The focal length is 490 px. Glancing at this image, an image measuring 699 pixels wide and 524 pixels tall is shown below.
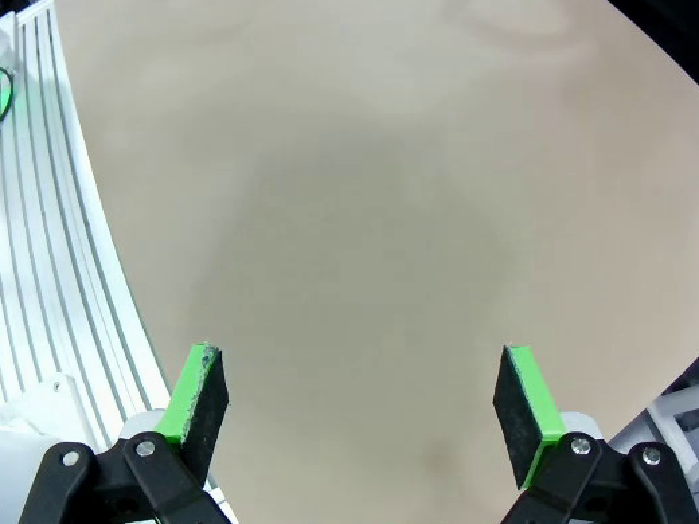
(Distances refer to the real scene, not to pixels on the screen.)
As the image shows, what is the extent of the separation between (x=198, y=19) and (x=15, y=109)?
1.376ft

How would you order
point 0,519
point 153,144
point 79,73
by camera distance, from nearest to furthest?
1. point 0,519
2. point 153,144
3. point 79,73

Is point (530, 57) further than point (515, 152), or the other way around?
point (530, 57)

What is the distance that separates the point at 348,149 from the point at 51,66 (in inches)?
24.77

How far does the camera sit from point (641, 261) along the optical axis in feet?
1.13

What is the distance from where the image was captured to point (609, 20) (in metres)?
0.46

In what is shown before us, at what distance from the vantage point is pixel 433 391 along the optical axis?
0.31 m

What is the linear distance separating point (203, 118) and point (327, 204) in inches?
5.83

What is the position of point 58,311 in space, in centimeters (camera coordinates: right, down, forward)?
(-34.3, 5.6, 50.0)

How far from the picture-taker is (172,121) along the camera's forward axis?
41.3cm

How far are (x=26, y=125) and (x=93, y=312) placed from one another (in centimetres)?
37.0

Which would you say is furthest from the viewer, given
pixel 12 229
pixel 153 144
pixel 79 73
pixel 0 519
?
pixel 12 229

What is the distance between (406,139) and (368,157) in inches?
1.45

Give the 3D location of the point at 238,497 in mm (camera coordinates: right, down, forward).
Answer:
(-73, 156, 290)

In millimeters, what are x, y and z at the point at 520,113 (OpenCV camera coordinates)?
(153, -133, 401)

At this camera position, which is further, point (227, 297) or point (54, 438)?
point (54, 438)

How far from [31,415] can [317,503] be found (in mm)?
366

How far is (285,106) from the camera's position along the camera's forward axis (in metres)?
0.41

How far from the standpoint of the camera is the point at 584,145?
387 mm

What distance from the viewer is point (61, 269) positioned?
0.52 m

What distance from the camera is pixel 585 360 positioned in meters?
0.32

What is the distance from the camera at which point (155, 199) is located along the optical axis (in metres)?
0.38

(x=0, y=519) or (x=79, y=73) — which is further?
(x=79, y=73)
